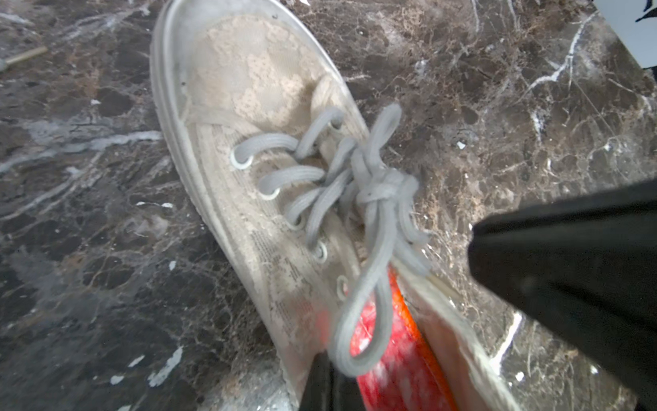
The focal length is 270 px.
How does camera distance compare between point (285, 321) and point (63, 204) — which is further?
point (63, 204)

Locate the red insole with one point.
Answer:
[399, 373]

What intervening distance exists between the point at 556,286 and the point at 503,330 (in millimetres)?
153

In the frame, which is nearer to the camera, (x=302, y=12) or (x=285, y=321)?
(x=285, y=321)

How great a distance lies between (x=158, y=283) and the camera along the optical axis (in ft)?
0.434

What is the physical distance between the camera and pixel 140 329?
4.95 inches

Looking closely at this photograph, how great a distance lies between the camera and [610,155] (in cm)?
27.6

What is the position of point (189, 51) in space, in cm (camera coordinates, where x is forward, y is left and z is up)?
(11.4, 5.8, 6.0)

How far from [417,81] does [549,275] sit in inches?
7.53

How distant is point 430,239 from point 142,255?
0.171m

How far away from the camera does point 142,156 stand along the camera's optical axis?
0.473ft

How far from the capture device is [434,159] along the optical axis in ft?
0.673

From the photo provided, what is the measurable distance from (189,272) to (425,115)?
192 mm

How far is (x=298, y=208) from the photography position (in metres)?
0.097

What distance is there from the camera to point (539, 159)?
0.241 meters

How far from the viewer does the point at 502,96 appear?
247mm

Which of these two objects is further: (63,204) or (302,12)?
(302,12)

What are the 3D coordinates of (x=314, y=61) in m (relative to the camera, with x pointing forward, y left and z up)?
(0.137, 0.007, 0.068)
